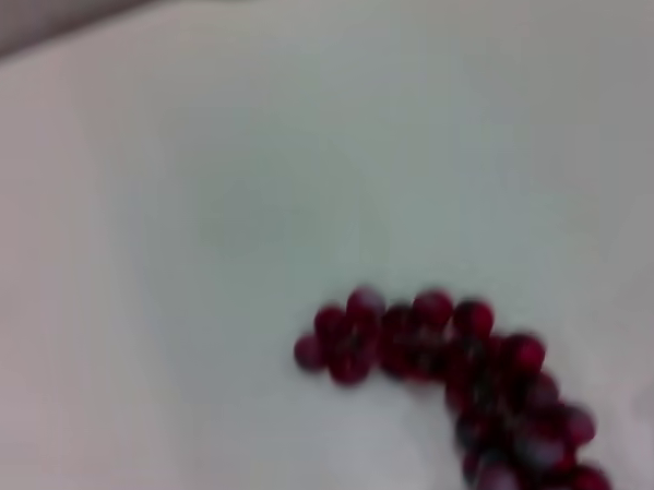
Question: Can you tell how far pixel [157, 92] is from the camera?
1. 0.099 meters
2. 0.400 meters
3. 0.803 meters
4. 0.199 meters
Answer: 2.

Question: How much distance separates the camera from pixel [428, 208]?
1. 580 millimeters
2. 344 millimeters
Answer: 2.

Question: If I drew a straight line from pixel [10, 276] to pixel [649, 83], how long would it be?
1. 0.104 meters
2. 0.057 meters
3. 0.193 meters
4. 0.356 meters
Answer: 4.

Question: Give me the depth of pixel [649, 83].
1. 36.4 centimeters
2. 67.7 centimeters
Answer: 1.

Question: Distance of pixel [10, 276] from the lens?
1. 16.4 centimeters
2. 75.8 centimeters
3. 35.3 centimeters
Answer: 3.

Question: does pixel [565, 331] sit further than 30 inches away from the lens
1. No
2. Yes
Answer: 1.

